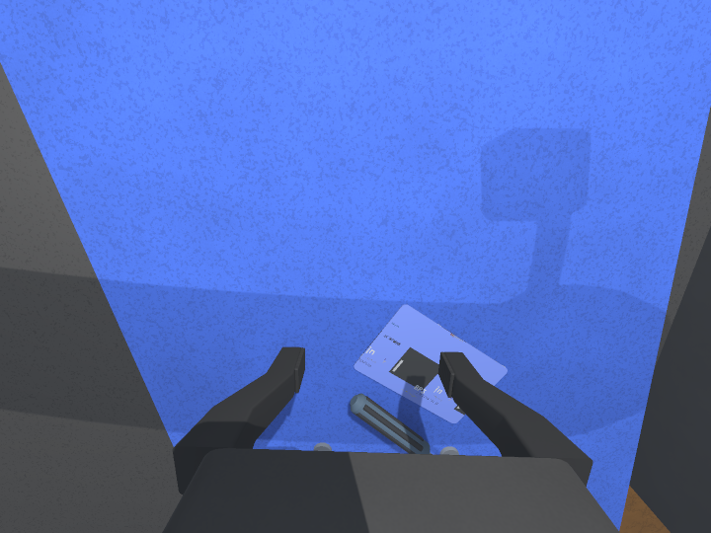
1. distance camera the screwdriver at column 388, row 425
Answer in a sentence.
It's 199 mm away.
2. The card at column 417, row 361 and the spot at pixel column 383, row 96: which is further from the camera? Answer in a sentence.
The card at column 417, row 361 lies farther out.
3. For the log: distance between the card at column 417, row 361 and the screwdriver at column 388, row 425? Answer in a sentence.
I'd say 45 mm.
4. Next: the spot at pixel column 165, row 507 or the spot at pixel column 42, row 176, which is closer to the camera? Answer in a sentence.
The spot at pixel column 42, row 176 is in front.
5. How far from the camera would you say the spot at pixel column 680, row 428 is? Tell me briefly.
Looks like 528 mm.
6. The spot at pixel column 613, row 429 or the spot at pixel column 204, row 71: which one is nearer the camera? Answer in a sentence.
The spot at pixel column 204, row 71 is closer to the camera.
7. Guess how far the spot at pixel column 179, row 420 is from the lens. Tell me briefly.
About 207 mm.
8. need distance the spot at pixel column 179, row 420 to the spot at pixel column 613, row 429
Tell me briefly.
Around 301 mm, point to point.
